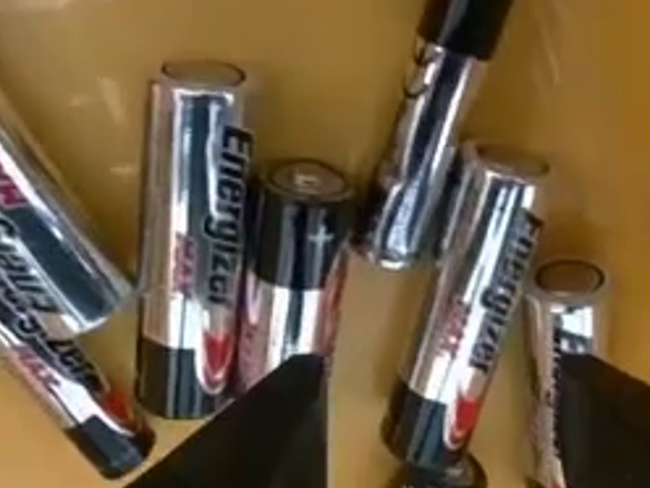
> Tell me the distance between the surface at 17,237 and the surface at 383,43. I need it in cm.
around 5.6 cm
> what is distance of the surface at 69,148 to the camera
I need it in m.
around 0.121 m
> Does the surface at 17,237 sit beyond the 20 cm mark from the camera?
nope
